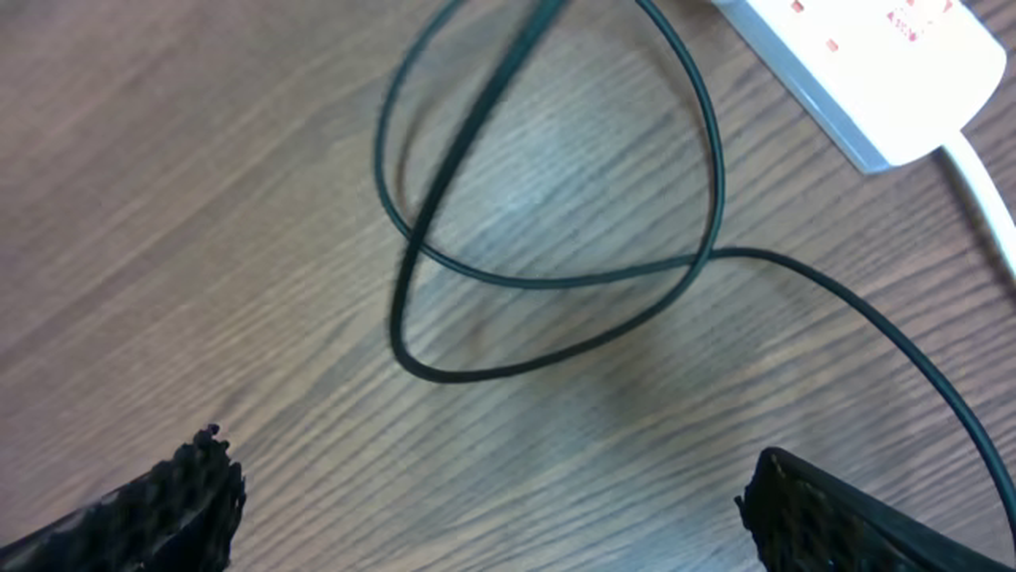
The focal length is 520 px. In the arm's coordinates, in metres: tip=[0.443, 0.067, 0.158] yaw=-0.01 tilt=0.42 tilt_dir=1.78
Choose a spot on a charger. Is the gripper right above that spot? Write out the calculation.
Charger: at (891, 65)
Spot straight below the gripper: (537, 347)
Error right in the picture ~ 0.149 m
Error up in the picture ~ 0.125 m
Picture right, in the arm's axes = (cos(yaw), sin(yaw)) = (cos(-0.01), sin(-0.01)) = (1.000, -0.010)
Picture up, in the arm's axes = (-sin(yaw), cos(yaw)) = (0.010, 1.000)
Move = error right * picture right + error up * picture up = 0.149 * (1.000, -0.010) + 0.125 * (0.010, 1.000) = (0.150, 0.124) m
Target = tip + move = (0.443, 0.067) + (0.150, 0.124) = (0.593, 0.191) m
Length of the move = sqrt(0.150**2 + 0.124**2) = 0.195 m
Lined up (within 0.02 m)? 0.195 >= 0.02, so no
